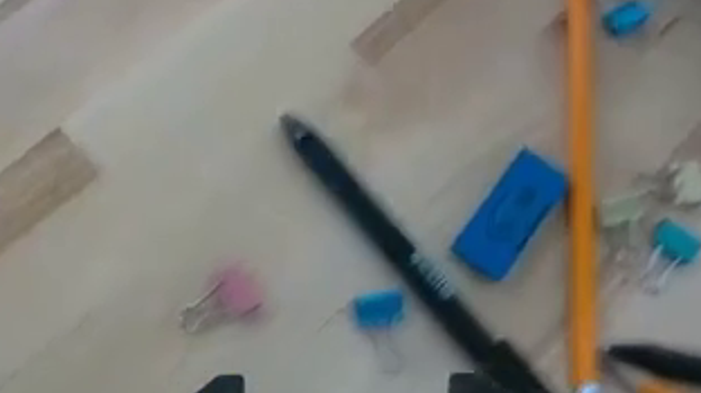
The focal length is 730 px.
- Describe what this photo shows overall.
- The camera looks down at stationery scattered over a pale wooden surface with some darker patches. A dark pen lies diagonally near the middle, with a blue block and a long orange pencil-like stick to its right. Small clips in pink, blue and pale colours are spread around them, and two dark tips show at the bottom edge.
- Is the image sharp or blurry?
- It is somewhat blurry, with soft edges and little fine detail.
- How far from the camera would you say the spot at (x=151, y=7) is?
- 0.264 meters
- Looking at this photo, what's the depth of the spot at (x=279, y=254)?
- 0.241 meters
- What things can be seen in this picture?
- There is a dark pen, an orange pencil-like stick, a blue rectangular block, several small coloured binder clips, and part of another dark pen-like object on a wooden surface.
